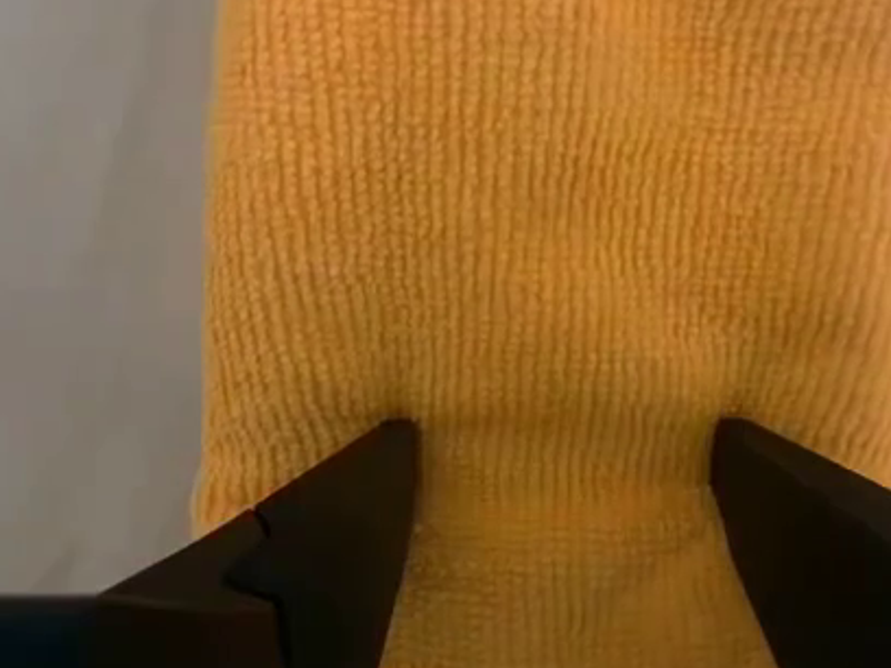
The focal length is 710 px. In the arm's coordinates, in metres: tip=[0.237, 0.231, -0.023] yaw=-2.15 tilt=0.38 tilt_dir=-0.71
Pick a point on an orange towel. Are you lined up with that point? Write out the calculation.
Orange towel: at (575, 132)
Spot straight below the gripper: (577, 445)
Gap right in the image: about -0.003 m
Gap up in the image: about 0.043 m
Image right, in the arm's axes = (cos(yaw), sin(yaw)) = (cos(-2.15), sin(-2.15)) = (-0.547, -0.837)
Image up, in the arm's axes = (-sin(yaw), cos(yaw)) = (0.837, -0.547)
Move = gap right * image right + gap up * image up = -0.003 * (-0.547, -0.837) + 0.043 * (0.837, -0.547) = (0.038, -0.021) m
New position = tip + move = (0.237, 0.231) + (0.038, -0.021) = (0.275, 0.210) m
Distance to move = sqrt(0.038^2 + (-0.021)^2) = 0.043 m
Lined up (within 0.02 m)? 0.043 >= 0.02, so no
